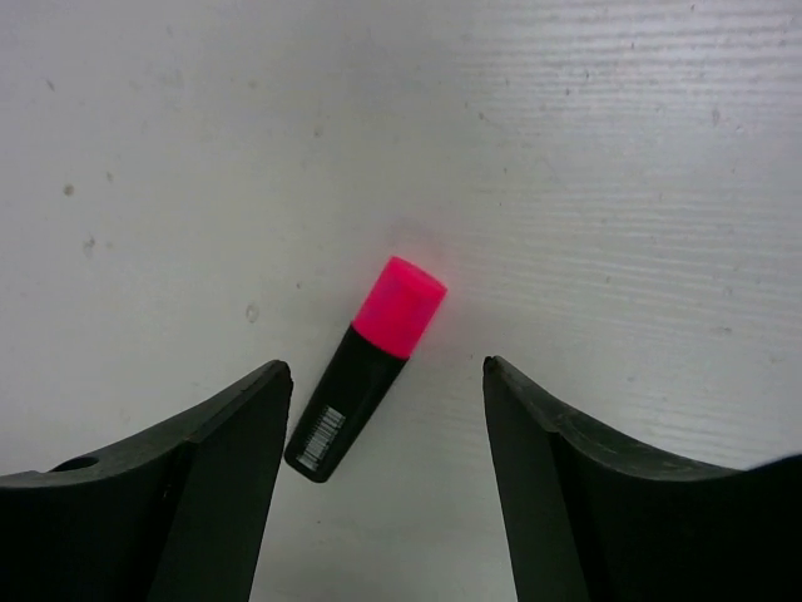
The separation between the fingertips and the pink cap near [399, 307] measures 0.041 m.
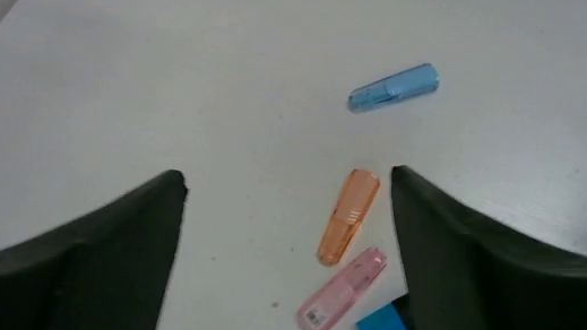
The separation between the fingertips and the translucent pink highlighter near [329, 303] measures 0.237 m.
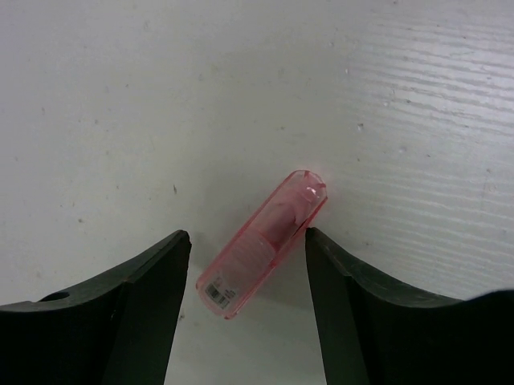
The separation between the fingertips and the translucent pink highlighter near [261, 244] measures 0.008 m.
